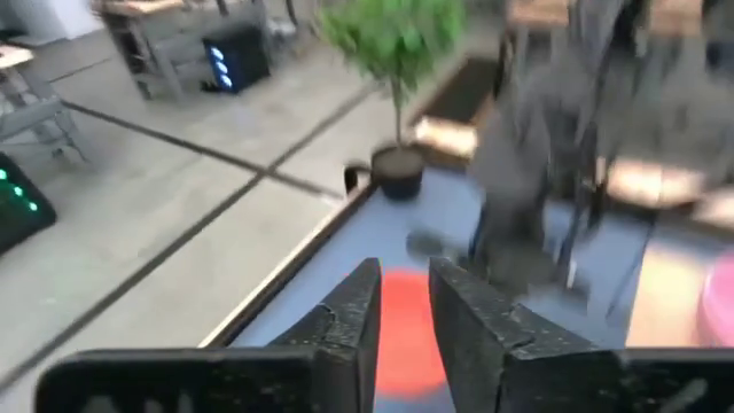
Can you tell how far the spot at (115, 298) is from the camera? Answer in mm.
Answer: About 1686 mm
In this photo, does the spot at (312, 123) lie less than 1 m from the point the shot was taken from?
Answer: No
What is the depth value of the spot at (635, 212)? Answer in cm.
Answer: About 73.0 cm
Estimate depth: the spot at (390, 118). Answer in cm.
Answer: About 278.7 cm
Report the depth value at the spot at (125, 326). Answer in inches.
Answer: About 62.0 in
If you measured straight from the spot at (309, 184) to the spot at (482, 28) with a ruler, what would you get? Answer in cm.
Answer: About 262.8 cm
